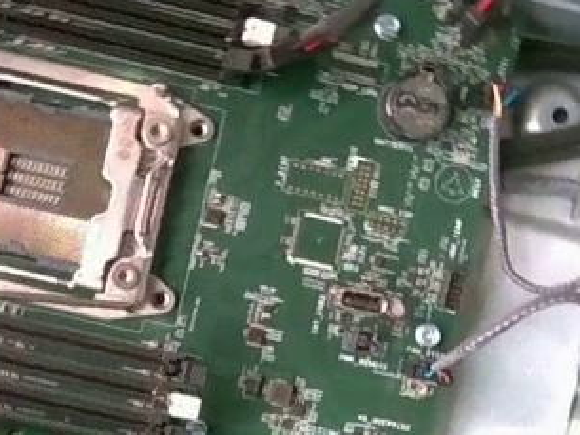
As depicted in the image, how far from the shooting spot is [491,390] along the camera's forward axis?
26.3 cm

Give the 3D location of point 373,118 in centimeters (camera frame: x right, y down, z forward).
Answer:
(2.6, -3.1, 24.9)

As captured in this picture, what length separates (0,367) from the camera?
22.3 centimetres

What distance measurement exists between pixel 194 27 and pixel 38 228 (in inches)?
3.15

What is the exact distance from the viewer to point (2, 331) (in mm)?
223

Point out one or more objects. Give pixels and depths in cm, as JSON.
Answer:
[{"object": "motherboard", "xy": [348, 264], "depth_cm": 24.4}]

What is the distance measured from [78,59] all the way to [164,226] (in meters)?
0.060

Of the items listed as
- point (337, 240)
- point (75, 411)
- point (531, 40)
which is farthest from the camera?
point (531, 40)

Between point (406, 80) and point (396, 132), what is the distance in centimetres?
1.6

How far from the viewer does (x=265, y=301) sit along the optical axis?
0.239 metres

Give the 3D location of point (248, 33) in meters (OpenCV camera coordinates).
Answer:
(-0.013, -0.054, 0.228)

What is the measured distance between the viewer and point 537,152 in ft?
0.867

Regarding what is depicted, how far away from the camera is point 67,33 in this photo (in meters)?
0.234

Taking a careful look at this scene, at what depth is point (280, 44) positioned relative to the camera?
22.4 centimetres

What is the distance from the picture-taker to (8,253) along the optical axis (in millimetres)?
227

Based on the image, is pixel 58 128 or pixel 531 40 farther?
pixel 531 40

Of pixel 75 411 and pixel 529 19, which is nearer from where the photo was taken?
pixel 75 411

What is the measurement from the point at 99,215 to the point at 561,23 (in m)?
0.163
